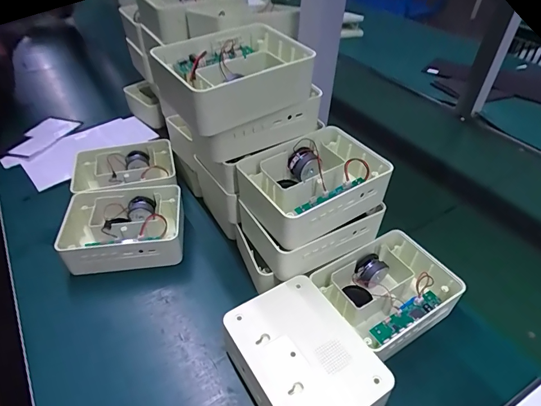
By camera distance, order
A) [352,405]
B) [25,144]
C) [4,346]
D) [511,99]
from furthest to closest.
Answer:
[511,99]
[4,346]
[25,144]
[352,405]

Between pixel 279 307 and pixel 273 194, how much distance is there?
0.118 metres

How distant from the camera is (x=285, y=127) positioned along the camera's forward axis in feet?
1.380

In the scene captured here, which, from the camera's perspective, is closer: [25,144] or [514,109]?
[25,144]

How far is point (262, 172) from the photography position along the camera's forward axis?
40.3 centimetres

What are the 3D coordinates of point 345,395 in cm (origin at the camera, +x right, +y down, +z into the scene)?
(6.2, 16.0, 31.1)

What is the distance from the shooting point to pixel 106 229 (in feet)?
1.516

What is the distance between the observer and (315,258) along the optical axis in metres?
0.401

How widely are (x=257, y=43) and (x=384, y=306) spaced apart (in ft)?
1.092

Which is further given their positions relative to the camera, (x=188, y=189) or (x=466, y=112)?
(x=466, y=112)

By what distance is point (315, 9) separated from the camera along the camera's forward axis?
0.428 m

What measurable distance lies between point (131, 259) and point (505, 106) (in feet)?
2.712

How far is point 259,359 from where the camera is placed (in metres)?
0.334

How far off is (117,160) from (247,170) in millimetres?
281

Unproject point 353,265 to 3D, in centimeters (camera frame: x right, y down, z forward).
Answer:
(9.6, 7.2, 43.3)

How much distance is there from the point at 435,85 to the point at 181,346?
81.8cm

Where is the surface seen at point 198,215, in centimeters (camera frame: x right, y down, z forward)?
(-10.5, 1.9, 55.0)

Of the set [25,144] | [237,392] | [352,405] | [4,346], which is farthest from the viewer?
[4,346]

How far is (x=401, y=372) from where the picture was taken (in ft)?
1.233

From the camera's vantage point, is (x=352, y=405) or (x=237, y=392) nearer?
(x=352, y=405)

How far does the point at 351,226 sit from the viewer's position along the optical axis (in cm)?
40.5

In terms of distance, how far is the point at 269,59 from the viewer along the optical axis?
1.348 feet

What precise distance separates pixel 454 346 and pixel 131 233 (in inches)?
15.75
